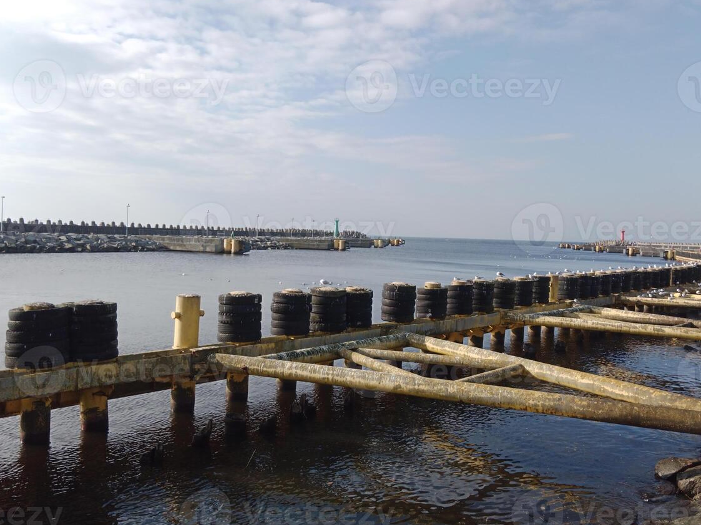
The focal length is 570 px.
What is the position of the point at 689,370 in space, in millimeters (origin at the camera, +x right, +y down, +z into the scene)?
(10625, 3400, 17766)

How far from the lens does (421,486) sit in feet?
29.0

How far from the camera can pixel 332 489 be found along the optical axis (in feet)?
28.5

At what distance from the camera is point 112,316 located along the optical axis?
31.7 feet

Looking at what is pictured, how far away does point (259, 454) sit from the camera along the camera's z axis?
32.7ft

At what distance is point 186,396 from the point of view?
11.2 metres

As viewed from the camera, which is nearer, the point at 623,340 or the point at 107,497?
the point at 107,497

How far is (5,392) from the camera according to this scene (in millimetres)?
8271

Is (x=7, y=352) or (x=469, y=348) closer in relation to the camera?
(x=7, y=352)

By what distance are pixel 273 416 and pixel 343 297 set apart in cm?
305

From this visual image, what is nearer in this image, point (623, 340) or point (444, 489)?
point (444, 489)

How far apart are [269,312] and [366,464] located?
69.0ft

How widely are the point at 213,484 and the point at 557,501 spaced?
5116 mm

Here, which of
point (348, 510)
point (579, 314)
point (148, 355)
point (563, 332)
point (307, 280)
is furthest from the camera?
point (307, 280)

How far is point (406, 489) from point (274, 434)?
3.17 meters

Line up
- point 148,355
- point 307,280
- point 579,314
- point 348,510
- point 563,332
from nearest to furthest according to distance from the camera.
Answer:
point 348,510, point 148,355, point 579,314, point 563,332, point 307,280

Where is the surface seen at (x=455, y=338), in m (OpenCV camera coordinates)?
(2.99, 2.15, 16.18)

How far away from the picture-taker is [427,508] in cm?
813

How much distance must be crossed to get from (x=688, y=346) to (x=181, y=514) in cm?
2121

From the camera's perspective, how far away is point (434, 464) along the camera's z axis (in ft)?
31.8

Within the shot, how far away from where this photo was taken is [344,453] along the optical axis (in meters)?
10.1

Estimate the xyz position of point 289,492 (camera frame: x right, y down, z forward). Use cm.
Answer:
(-89, 341, 858)

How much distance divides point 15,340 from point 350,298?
264 inches
